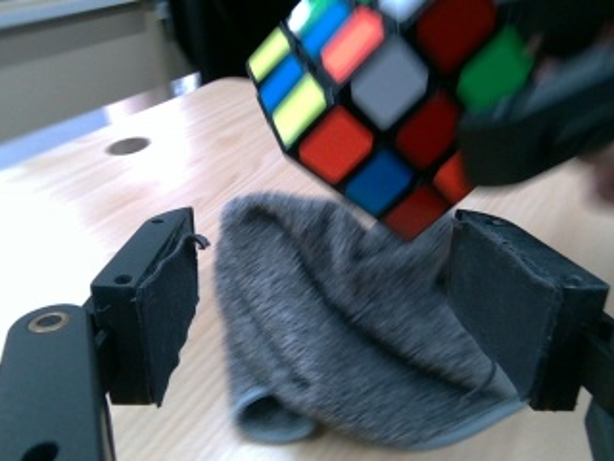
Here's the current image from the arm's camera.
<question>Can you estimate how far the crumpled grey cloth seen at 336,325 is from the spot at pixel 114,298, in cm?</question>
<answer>~13.2 cm</answer>
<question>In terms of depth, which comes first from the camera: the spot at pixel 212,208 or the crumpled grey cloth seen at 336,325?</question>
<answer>the crumpled grey cloth seen at 336,325</answer>
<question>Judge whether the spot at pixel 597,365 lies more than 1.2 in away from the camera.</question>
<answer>yep</answer>
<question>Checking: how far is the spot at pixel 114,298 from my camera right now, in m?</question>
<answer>~0.069 m</answer>
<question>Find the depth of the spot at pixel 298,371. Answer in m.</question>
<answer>~0.180 m</answer>
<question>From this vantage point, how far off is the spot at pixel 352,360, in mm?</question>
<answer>~184 mm</answer>
